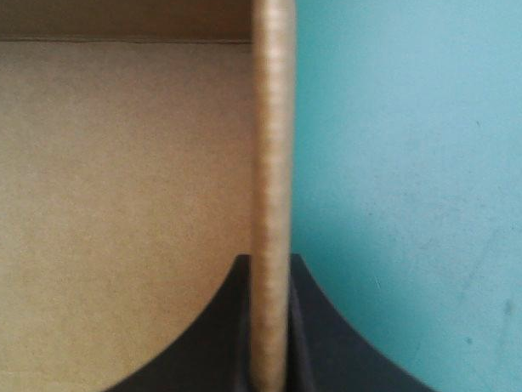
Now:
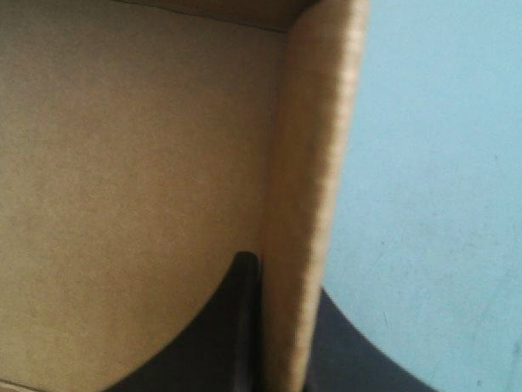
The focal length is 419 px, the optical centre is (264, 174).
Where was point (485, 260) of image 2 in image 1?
[470, 223]
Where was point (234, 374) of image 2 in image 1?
on the gripper
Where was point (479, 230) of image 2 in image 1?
[464, 194]
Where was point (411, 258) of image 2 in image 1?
[396, 226]
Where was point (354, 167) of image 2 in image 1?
[342, 149]
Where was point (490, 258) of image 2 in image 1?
[477, 221]
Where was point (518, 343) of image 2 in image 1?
[509, 301]
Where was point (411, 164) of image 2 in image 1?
[394, 141]
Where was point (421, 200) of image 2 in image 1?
[404, 172]
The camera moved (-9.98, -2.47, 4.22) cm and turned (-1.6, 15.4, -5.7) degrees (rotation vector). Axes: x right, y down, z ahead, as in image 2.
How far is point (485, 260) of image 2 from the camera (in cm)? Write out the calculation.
Same point in image 1: (470, 223)
Lens distortion: small
Without the rotation = (470, 223) rotated by (1.6, -15.4, 5.7) degrees = (339, 221)
Disparity in x = 339 − 485 = -146 px
Pixels from centre = 339 − 264 = 75 px
Depth = (focal length × move right − pixels from centre × move ahead) / disparity = (419 × (-9.98) − 75 × 4.22) / (-146) = (-4181.62 − 316.5) / (-146) = -4498.12 / (-146) = 30.8 cm
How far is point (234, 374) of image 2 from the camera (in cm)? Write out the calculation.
Same point in image 1: it moves with the camera, so can't triangulate
Estimated depth ≈ 6.5 cm
